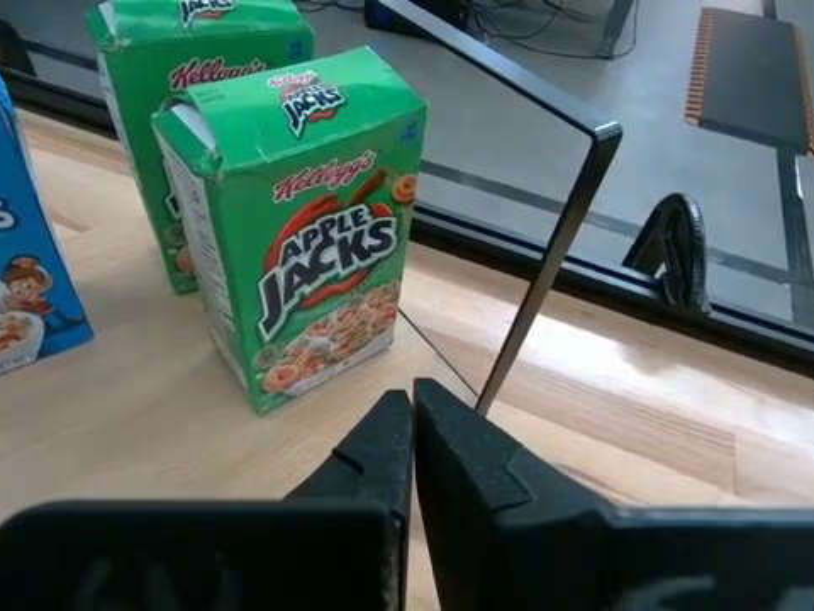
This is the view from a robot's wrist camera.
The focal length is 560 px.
camera to the green boxes located at 309,221 distance pls
No need to be exact. Answer in a sentence.
The distance from the camera to the green boxes located at 309,221 is 170 millimetres.
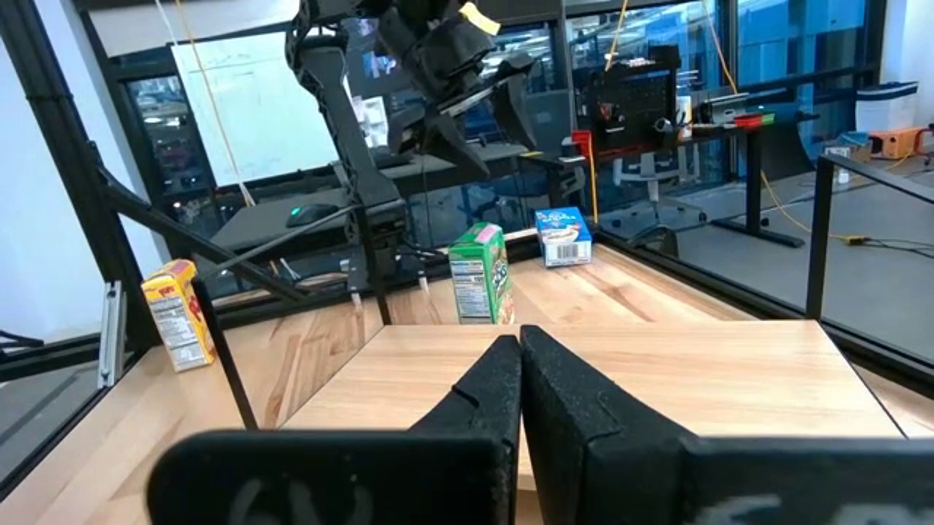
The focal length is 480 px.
camera to the yellow box located at 177,315 distance pls
No need to be exact. Answer in a sentence.
The distance from the camera to the yellow box located at 177,315 is 566 millimetres.
